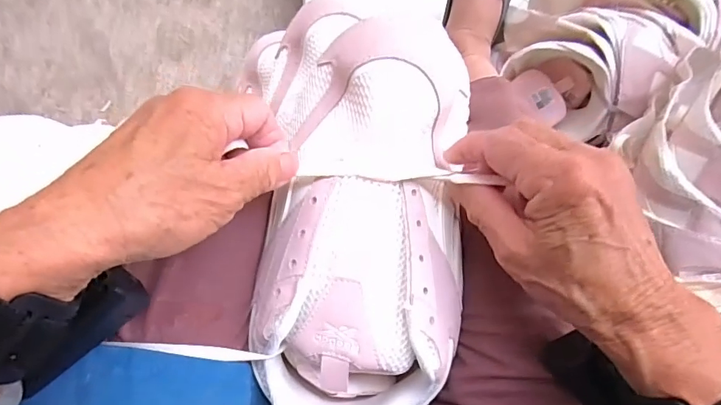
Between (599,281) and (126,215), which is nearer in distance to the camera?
(126,215)

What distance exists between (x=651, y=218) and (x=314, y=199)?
0.38 metres

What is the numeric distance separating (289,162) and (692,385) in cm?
20.6

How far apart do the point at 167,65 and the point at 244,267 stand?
53.1 cm

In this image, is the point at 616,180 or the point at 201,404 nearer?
the point at 616,180

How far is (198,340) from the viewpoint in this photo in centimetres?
25.2

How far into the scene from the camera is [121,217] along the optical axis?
0.17 m

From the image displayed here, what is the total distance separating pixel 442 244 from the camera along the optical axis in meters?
0.27

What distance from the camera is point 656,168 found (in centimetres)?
46.8

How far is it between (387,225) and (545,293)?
85mm

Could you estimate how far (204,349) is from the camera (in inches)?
9.96

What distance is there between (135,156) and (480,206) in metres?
0.17

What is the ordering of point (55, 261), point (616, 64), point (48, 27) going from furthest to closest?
point (48, 27) > point (616, 64) > point (55, 261)

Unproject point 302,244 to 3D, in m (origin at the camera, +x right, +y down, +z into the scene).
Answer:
(-0.031, 0.022, 0.245)

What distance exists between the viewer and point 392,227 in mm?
255

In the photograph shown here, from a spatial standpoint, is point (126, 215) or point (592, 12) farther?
point (592, 12)

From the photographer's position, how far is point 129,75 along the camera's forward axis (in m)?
0.68

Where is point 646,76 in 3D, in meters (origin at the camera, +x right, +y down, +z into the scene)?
(0.336, -0.147, 0.570)

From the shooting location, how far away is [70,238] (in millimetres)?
162

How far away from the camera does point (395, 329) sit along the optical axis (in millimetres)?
243

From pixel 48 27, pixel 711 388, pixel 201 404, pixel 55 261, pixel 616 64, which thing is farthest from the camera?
pixel 48 27

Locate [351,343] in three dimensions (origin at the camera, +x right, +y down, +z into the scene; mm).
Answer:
(-5, 74, 242)

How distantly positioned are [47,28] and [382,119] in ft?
2.16
